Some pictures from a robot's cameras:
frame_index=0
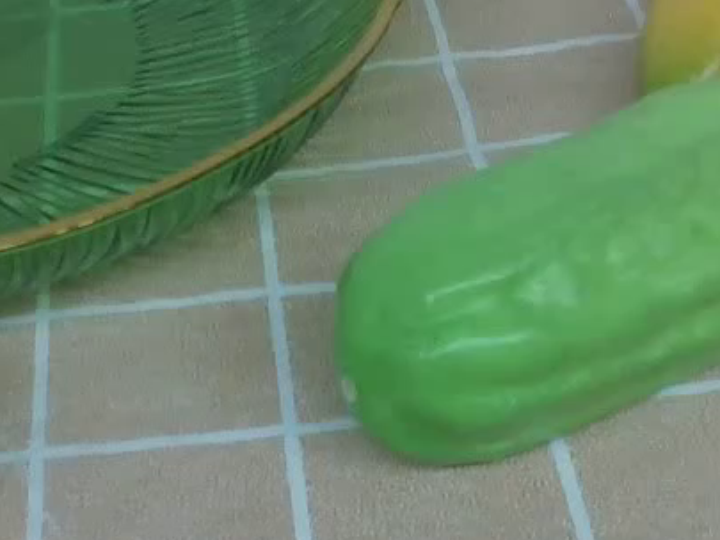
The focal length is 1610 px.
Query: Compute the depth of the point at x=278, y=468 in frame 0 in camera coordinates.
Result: 29.6 cm
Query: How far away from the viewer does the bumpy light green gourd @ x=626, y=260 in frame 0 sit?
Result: 27.4 cm
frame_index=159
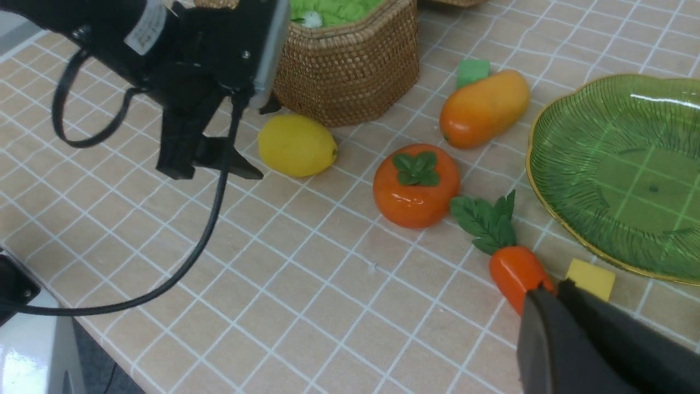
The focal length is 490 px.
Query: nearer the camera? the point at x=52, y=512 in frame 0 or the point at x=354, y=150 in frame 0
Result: The point at x=52, y=512 in frame 0
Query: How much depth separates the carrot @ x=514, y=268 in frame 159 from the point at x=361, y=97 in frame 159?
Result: 13.7 cm
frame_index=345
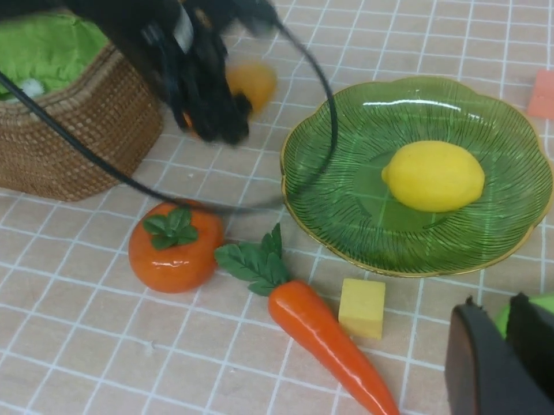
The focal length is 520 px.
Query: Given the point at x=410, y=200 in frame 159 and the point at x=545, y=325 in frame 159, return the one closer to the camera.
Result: The point at x=545, y=325 in frame 159
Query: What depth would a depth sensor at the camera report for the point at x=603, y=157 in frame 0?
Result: 28.6 cm
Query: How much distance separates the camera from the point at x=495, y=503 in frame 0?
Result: 28.7 cm
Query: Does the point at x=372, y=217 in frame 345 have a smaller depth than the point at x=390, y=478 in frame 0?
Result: No
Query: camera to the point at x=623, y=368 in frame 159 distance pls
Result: 8.2 cm
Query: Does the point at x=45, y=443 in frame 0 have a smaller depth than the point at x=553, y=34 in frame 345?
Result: Yes
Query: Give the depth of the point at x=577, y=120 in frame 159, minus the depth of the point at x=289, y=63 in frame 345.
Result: -14.6 cm
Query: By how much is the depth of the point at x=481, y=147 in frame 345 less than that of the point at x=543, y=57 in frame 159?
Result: 9.2 cm
